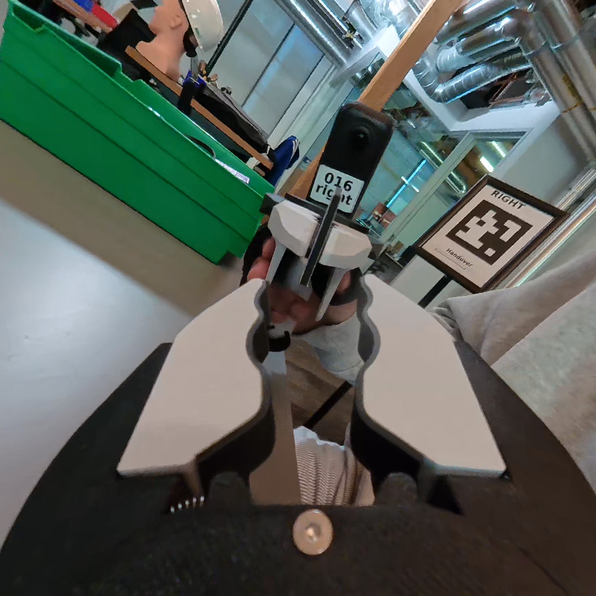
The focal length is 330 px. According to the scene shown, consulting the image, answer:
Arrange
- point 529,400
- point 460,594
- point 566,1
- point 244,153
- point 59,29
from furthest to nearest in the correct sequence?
1. point 566,1
2. point 244,153
3. point 59,29
4. point 529,400
5. point 460,594

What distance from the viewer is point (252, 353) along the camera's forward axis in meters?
0.091

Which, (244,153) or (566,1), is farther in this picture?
(566,1)

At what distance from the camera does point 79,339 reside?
7.87 inches

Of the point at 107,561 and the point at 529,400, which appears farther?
the point at 529,400

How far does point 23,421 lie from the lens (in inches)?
5.79

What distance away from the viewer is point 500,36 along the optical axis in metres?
2.314

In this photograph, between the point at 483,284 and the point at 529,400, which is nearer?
the point at 529,400

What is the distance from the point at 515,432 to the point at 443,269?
89.1 centimetres

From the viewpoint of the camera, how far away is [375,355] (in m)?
0.087

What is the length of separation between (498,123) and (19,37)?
4106mm

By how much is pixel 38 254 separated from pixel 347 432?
37.6 centimetres

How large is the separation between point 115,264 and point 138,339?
0.088 meters

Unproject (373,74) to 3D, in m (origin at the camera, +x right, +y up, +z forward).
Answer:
(1.101, 3.221, 4.842)

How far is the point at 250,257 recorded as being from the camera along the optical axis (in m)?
0.262

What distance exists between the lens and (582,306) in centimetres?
28.0

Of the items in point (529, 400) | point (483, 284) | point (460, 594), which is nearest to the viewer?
point (460, 594)

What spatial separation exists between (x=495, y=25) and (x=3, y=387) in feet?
10.754

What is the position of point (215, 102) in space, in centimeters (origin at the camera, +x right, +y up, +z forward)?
(-37.7, 90.2, 159.7)

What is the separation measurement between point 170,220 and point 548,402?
41.0cm

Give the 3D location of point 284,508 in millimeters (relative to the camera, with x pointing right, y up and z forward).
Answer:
(-2, -33, 52)

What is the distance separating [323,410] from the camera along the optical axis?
1.074 m

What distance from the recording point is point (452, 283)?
10.393 feet
